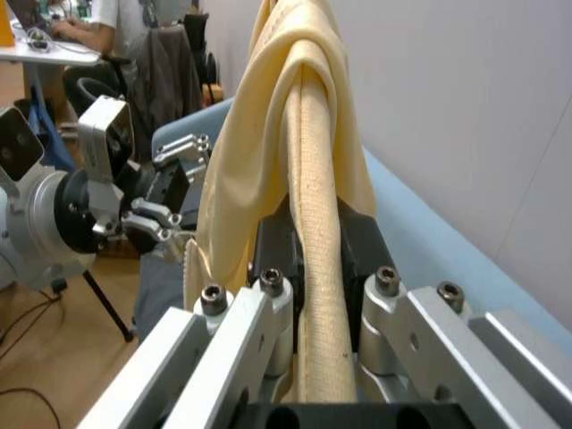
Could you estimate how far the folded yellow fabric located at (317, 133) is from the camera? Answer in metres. 0.125
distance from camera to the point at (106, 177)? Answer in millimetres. 256
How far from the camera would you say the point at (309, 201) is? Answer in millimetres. 112
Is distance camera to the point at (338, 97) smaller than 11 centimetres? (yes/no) No
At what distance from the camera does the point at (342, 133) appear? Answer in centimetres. 14.6
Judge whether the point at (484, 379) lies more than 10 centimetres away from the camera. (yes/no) No
